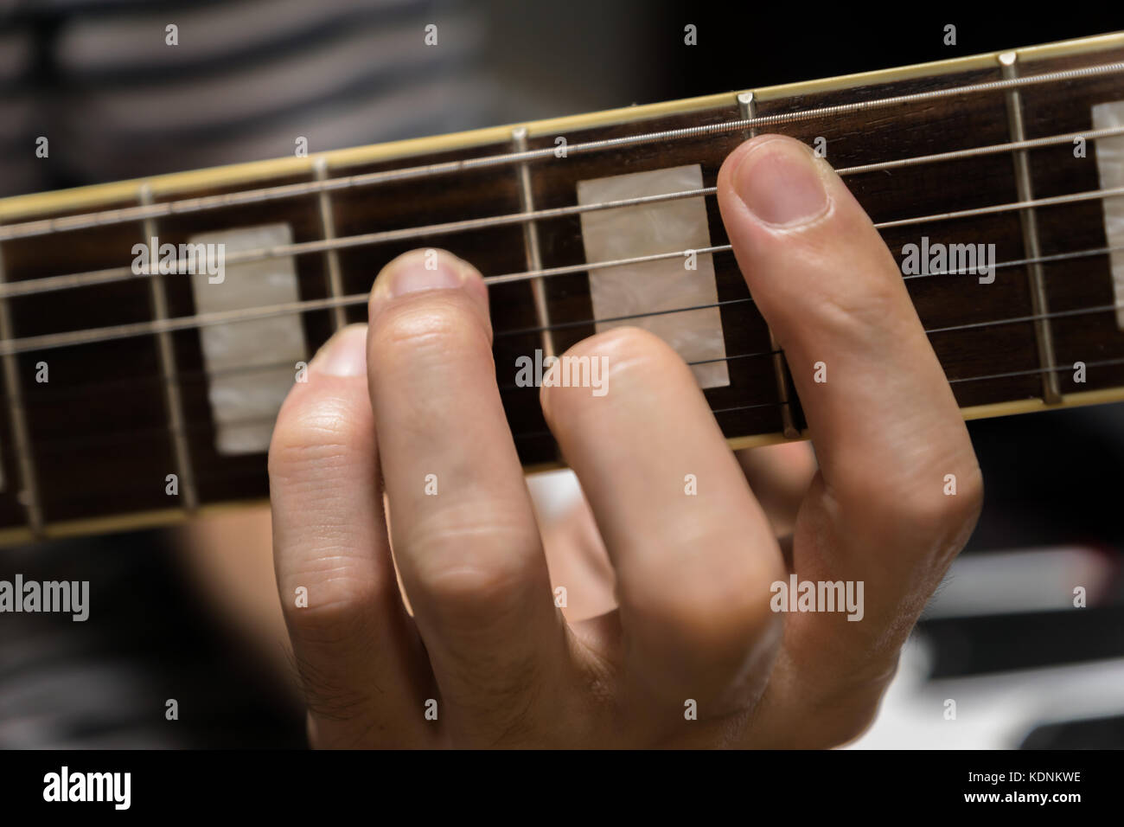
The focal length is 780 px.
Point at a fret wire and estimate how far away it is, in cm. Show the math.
Location: (1029, 231)
Edge pixels: (1008, 52), (1052, 403)
Apparent span = √((1052 - 1008)² + (403 - 52)²) = 354 px
True span ≈ 5.0 cm
Depth = focal length · true span / apparent span = 780 · 5.0 / 354 = 11.0 cm
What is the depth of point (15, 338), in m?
0.125
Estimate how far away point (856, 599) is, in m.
0.111
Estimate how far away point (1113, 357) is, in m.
0.111
